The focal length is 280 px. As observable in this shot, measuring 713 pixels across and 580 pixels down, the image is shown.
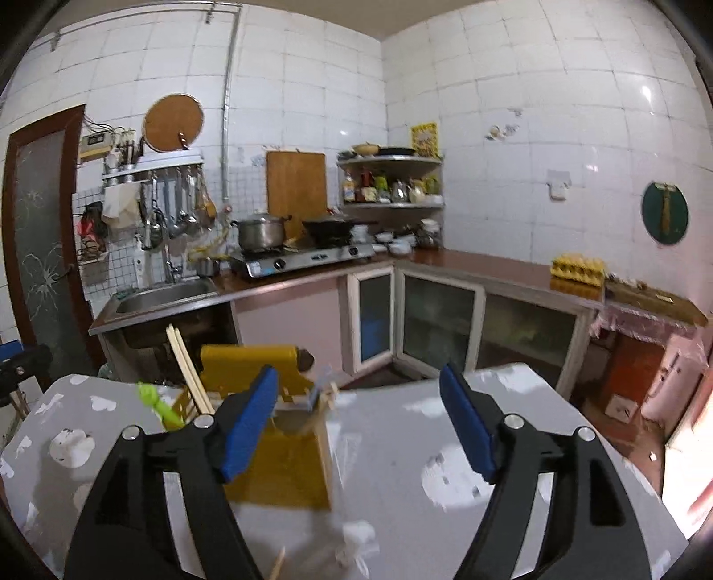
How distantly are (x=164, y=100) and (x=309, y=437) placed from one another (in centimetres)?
174.1

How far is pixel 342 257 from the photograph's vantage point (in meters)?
1.377

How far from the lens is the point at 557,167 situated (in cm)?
112.5

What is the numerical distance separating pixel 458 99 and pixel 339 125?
0.885m

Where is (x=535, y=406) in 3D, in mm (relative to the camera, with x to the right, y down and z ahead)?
(286, 183, 346)

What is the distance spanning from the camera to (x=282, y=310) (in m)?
1.200

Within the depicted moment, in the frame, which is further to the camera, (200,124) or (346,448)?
(200,124)

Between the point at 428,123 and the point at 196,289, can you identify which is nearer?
the point at 196,289

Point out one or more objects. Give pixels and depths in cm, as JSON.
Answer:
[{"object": "yellow utensil holder", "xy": [285, 460], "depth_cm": 19.7}]

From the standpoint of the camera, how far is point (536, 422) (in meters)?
0.314

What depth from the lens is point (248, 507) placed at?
21.7 centimetres

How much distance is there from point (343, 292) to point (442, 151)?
4.085 feet

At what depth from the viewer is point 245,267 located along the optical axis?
1105 millimetres

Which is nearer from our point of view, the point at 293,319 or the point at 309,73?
the point at 293,319

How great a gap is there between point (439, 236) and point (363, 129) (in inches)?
40.31

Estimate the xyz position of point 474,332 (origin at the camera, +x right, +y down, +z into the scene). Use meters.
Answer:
(0.558, 0.189, 1.215)

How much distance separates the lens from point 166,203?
1131 millimetres

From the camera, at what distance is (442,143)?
66.03 inches
